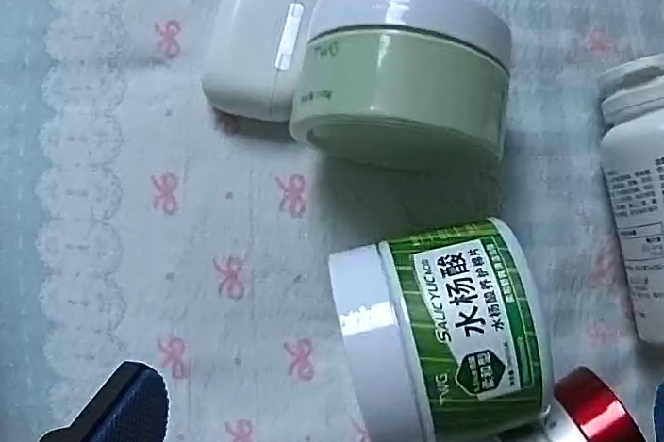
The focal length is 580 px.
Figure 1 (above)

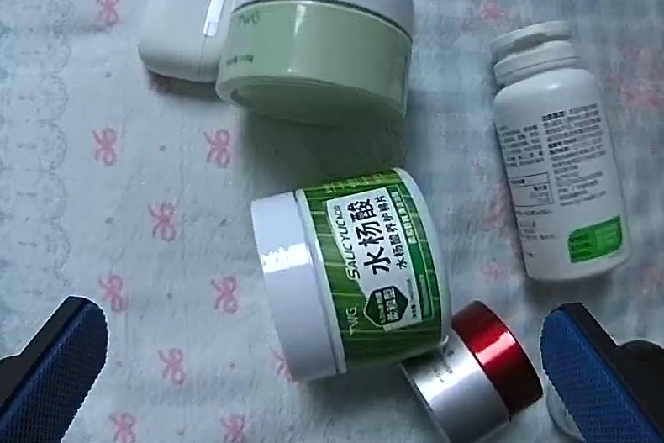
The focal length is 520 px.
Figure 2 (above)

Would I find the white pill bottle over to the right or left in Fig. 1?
right
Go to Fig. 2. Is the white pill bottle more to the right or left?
right
